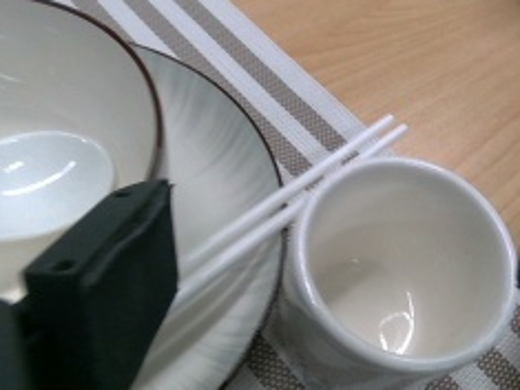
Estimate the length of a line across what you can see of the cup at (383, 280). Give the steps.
True size ≈ 5.9 cm
Opposite edges: (289, 260), (512, 308)
Size in the image = √((512 - 289)² + (308 - 260)²) = 228 px
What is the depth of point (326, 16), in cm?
27.6
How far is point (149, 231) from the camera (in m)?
0.09
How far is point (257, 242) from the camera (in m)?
0.16
